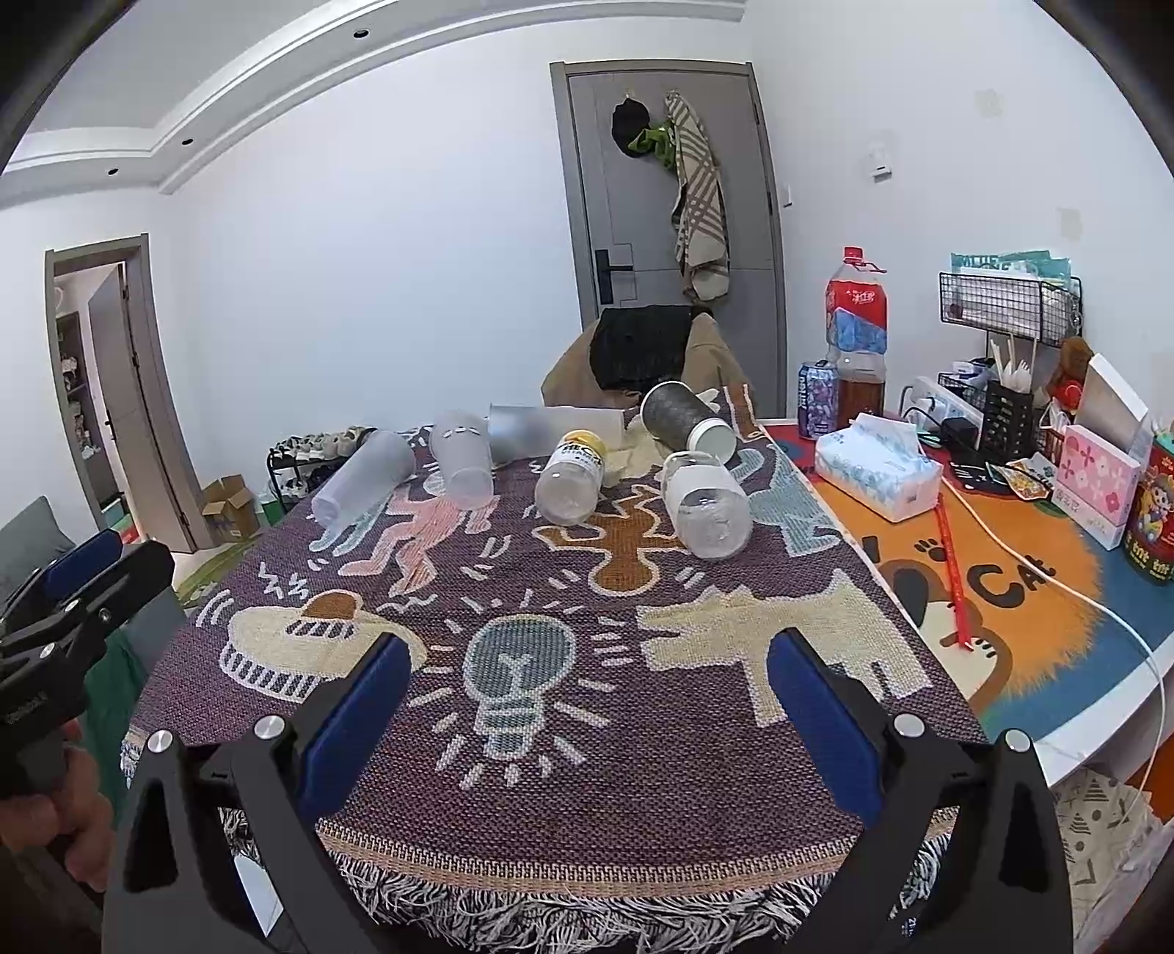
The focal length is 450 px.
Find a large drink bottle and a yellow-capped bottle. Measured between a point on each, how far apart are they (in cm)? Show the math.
Large drink bottle: pixel (855, 323), depth ≈ 54.2 cm
Yellow-capped bottle: pixel (571, 478), depth ≈ 44.5 cm
Difference in the image plane ≈ 47.6 cm
Depth difference = 54.2 - 44.5 = 9.7 cm
Total distance = sqrt(difference in the image plane^2 + depth difference^2) = sqrt(47.6^2 + 9.7^2) = 48.6 cm
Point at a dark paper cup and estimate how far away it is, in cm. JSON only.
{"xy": [687, 419], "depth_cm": 55.0}
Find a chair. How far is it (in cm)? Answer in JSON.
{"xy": [646, 353], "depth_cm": 112.2}
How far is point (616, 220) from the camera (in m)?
1.613
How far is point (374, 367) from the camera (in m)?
1.918
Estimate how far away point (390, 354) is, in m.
1.892
